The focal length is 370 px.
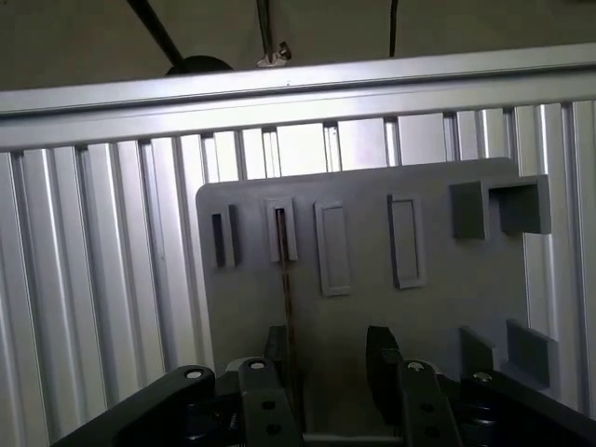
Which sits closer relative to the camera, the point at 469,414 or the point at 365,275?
the point at 469,414

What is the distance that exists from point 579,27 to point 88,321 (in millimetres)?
1354

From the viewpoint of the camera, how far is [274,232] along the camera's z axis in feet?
0.70

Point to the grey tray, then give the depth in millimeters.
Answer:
(428,308), 236 millimeters

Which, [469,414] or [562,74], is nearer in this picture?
[469,414]

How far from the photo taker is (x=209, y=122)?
23.3 centimetres

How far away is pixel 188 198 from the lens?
235 millimetres

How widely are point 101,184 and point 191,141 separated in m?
0.06

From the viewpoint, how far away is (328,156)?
23.9 centimetres

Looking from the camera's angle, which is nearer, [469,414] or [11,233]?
[469,414]

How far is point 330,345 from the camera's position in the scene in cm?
23.5

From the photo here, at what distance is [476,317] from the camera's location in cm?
23.8

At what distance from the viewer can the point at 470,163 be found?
234 mm

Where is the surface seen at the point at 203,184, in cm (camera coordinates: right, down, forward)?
(-5.9, -2.6, 22.8)

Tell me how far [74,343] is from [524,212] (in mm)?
291

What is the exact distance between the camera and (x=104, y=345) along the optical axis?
239mm

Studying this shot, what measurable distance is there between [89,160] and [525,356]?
11.79 inches

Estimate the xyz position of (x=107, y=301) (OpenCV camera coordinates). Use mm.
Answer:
(-124, 48, 236)
